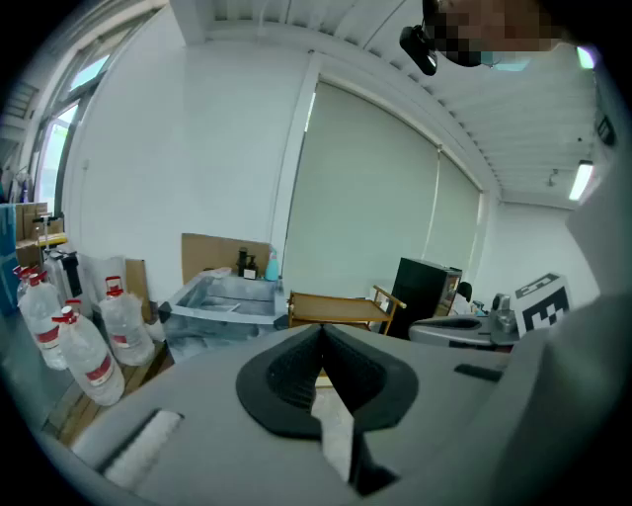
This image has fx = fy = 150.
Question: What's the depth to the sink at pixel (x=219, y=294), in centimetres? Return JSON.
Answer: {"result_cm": 77.9}

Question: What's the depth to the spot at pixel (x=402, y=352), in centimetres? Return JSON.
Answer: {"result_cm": 6.2}

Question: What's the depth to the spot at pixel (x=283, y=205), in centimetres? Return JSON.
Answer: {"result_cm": 92.0}

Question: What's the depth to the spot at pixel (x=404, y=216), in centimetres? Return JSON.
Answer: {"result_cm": 138.6}

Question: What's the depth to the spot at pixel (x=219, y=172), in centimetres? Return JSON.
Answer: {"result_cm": 79.3}

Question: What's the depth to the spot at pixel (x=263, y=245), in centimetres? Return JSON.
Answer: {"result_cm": 92.3}

